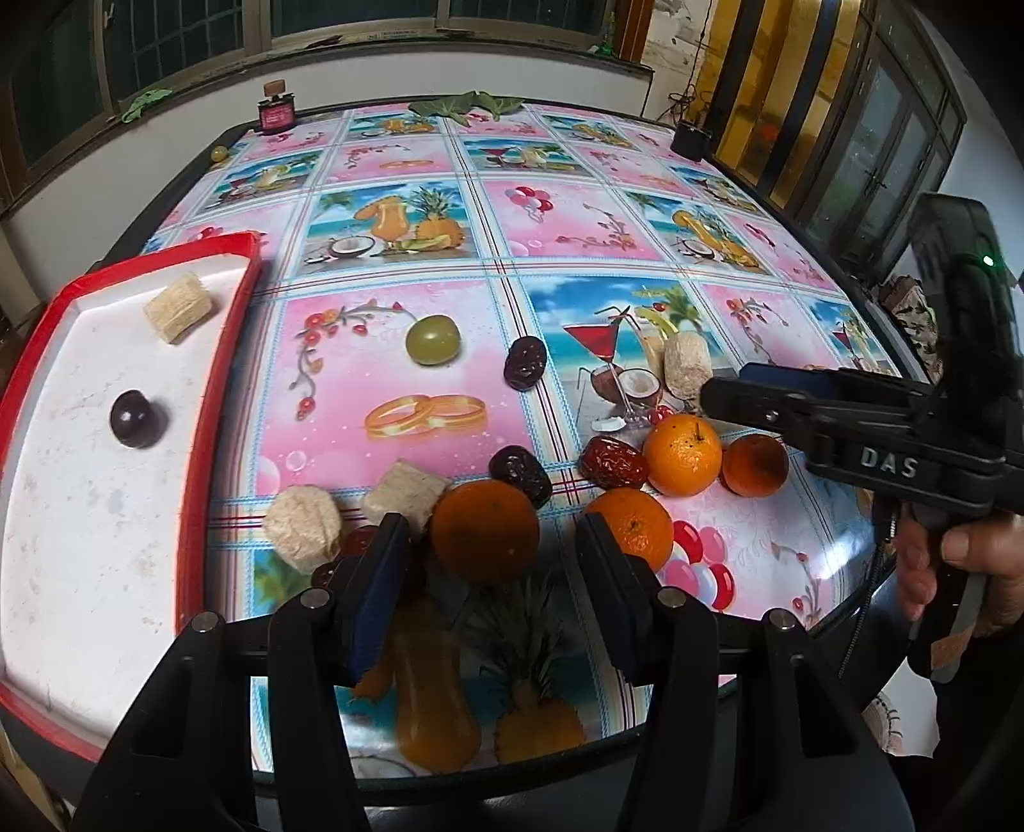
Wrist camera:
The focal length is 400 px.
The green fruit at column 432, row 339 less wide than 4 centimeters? yep
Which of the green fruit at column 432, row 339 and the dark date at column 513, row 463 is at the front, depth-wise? the dark date
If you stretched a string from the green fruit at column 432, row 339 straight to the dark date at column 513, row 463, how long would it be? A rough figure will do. 7 centimeters
